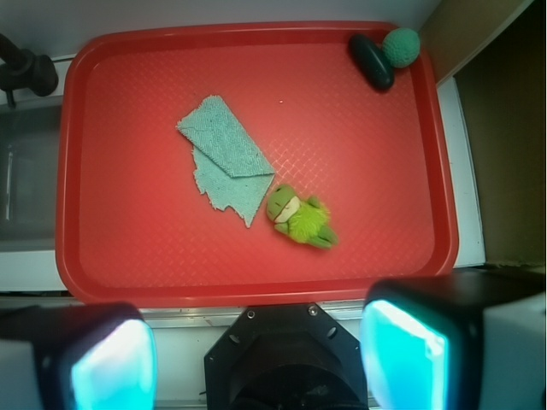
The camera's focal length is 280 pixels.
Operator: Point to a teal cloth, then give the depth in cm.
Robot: (x=229, y=161), 29.0 centimeters
